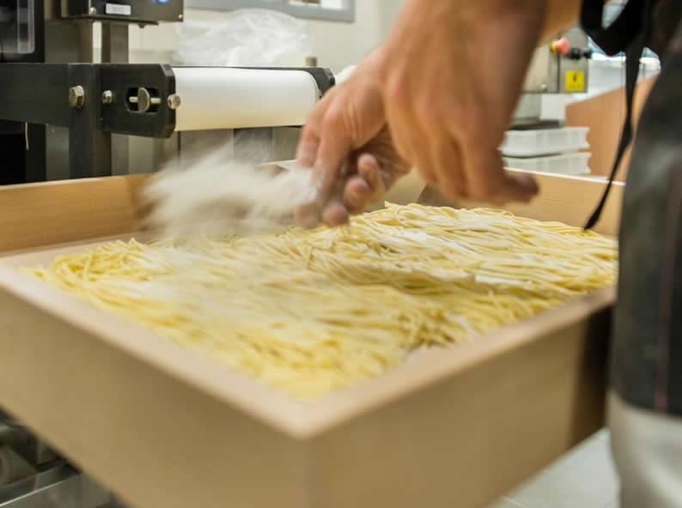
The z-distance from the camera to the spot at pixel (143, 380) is 1.37 meters.
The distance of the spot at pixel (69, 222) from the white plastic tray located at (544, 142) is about 1.96 meters.
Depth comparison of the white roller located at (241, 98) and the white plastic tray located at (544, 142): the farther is the white plastic tray.
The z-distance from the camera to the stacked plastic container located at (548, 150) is 3.55 meters.
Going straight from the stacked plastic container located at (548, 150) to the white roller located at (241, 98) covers 1.63 meters.
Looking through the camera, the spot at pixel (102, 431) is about 1.42 meters away.
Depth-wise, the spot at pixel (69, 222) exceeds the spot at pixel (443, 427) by 0.54 meters.
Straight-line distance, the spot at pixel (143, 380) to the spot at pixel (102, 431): 0.10 meters.
